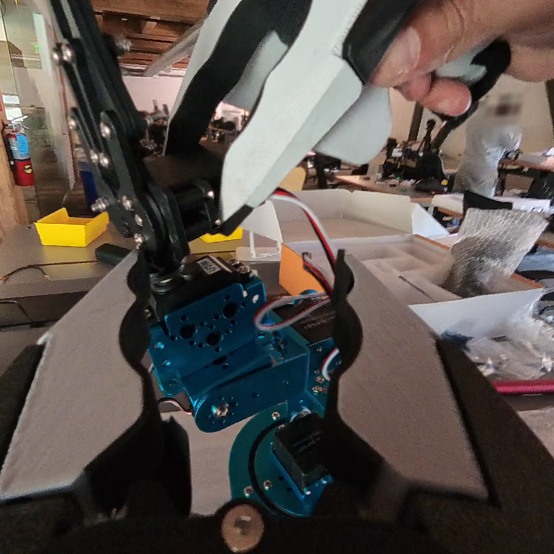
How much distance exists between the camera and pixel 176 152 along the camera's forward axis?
0.469ft

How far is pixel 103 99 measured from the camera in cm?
10.7

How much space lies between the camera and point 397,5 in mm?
100

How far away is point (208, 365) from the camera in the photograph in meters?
0.16

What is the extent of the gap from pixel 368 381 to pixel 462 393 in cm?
1.9

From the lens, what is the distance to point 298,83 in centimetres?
11.1

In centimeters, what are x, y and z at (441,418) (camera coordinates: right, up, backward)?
(3.1, -2.7, -7.3)

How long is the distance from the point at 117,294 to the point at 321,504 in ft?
0.24

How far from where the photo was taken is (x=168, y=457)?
1.040 feet

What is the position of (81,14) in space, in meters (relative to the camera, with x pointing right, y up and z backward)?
(-0.050, 0.067, -0.093)

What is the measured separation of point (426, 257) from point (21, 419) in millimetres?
813

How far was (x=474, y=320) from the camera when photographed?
1.945 ft

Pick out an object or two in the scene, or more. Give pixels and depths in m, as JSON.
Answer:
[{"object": "red rod", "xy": [531, 386], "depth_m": 0.502}, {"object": "blue metal bracket", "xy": [213, 351], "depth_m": 0.157}, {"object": "round blue base disc", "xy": [256, 462], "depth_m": 0.282}]

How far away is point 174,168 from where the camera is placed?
13.2 centimetres
